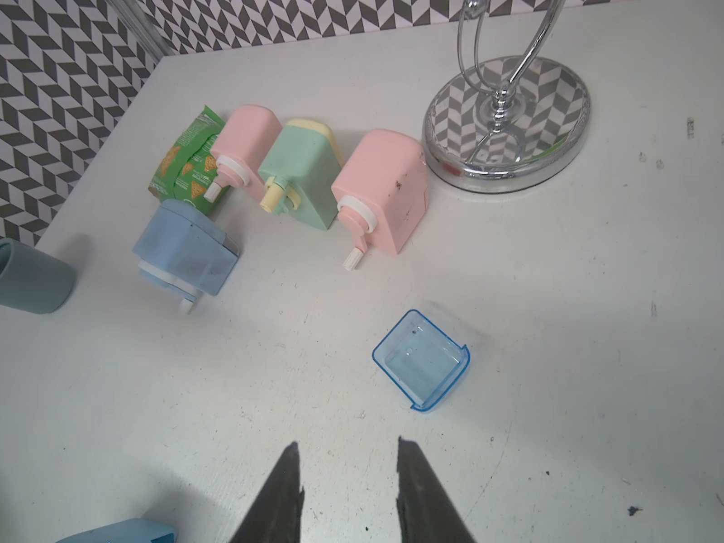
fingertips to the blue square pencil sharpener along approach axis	7.7 inches
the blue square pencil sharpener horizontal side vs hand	Left
